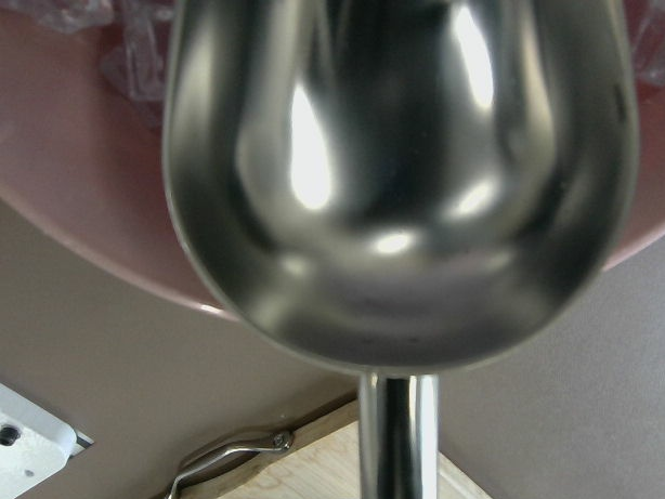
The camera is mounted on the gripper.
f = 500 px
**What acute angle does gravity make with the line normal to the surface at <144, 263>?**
75 degrees

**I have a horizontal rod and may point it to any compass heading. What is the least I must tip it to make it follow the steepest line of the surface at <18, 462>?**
1 degree

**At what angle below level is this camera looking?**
58 degrees

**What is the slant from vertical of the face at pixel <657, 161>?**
28 degrees

